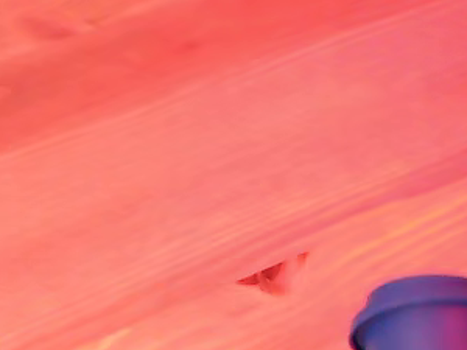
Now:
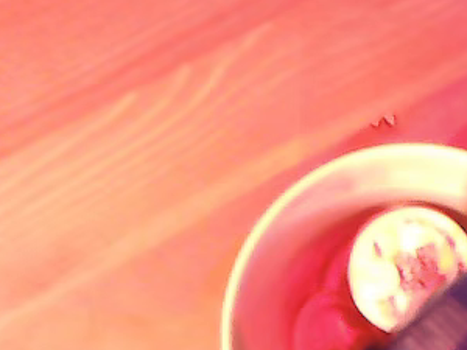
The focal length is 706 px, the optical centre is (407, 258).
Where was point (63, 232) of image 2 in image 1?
out of view
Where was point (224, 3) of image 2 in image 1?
[90, 310]
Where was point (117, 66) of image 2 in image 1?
out of view
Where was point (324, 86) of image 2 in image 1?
out of view
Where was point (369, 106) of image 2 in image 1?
out of view
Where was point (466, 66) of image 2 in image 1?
out of view
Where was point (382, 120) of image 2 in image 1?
out of view
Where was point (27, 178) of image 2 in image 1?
out of view
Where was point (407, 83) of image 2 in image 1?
out of view
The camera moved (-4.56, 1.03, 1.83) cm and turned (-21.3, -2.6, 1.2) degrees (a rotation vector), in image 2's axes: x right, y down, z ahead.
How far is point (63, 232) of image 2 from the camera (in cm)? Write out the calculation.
Same point in image 1: out of view, so can't triangulate
Estimated depth ≈ 23.9 cm
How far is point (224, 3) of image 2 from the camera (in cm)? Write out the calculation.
Same point in image 1: (90, 310)
Lens distortion: small
Without the rotation = (90, 310) rotated by (21.3, 2.6, -1.2) degrees = (114, 49)
Parallax in x = 114 - 224 = -110 px
Pixels from centre = 114 - 407 = -293 px
Depth = (focal length · move right - pixels from centre · move ahead) / parallax = (706 · (-4.56) - (-293) · 1.83) / (-110) = (-3219.36 - (-536.19)) / (-110) = -2683.17 / (-110) = 24.4 cm
